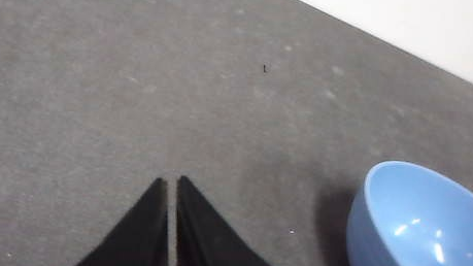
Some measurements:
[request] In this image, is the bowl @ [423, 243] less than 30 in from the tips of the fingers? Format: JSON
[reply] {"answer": true}
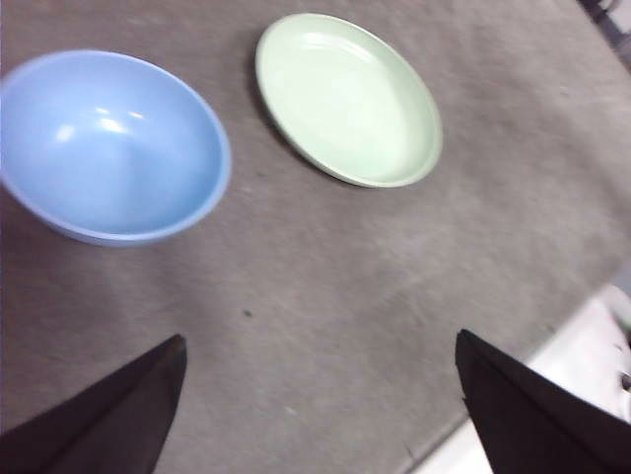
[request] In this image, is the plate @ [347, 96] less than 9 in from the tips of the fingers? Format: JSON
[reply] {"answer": false}
